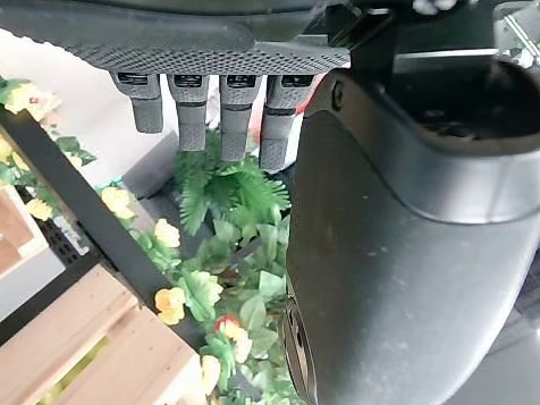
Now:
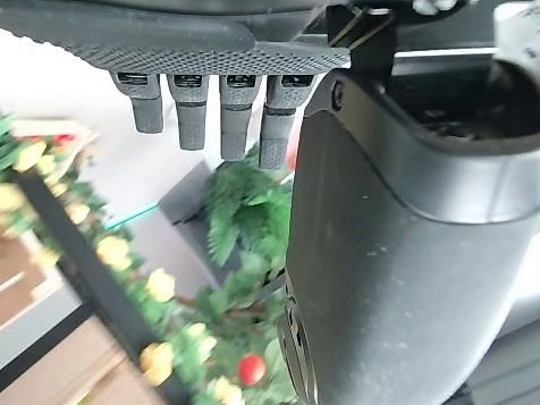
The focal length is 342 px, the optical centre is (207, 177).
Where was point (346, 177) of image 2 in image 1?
on the gripper
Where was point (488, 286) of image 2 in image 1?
on the gripper
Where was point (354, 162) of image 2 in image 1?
on the gripper
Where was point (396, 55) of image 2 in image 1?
on the gripper
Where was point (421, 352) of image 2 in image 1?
on the gripper
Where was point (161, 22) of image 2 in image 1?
on the gripper
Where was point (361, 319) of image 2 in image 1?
on the gripper
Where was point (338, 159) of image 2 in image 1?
on the gripper
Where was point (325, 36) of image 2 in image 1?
on the gripper
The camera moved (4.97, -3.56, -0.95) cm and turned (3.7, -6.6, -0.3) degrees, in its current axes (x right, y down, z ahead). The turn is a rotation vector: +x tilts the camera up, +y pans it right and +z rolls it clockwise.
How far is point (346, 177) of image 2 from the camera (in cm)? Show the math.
Same point in image 1: it moves with the camera, so can't triangulate
Depth: about 6.6 cm
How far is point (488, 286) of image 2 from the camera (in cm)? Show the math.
Same point in image 1: it moves with the camera, so can't triangulate
Depth: about 6.0 cm
